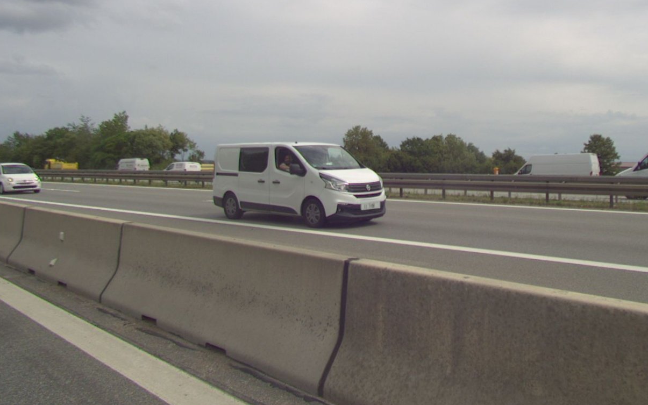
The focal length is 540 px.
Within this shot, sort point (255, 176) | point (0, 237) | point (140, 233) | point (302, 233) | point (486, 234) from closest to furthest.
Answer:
point (0, 237)
point (486, 234)
point (302, 233)
point (140, 233)
point (255, 176)

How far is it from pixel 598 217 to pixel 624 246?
4860mm

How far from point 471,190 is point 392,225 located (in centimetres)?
683

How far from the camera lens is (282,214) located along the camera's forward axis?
12.9 meters

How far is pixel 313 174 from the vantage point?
45.0 ft

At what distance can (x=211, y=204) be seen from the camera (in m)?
14.9

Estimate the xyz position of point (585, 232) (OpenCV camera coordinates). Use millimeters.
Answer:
(5301, 609, 10433)

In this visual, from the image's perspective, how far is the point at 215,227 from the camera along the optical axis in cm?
1308

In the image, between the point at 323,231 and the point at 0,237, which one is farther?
the point at 323,231

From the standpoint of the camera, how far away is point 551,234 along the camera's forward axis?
33.3 feet

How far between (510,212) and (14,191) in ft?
85.1

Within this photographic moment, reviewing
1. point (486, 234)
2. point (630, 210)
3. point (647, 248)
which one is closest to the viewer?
point (647, 248)

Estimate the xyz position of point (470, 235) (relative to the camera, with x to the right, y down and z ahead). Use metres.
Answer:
(2.85, 0.64, 10.28)

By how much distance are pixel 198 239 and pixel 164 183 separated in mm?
23718

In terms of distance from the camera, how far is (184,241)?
1071 centimetres

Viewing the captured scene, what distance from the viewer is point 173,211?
58.0 ft

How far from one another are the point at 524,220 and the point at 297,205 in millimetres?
5482

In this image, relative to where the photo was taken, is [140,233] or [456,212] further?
[456,212]

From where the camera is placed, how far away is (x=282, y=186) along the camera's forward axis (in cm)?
1310

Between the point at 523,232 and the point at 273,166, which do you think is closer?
the point at 523,232

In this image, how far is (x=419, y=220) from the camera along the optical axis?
13293mm

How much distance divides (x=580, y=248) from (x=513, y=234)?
2.06 metres

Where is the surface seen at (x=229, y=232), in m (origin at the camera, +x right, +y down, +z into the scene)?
(-1.97, 0.61, 11.90)
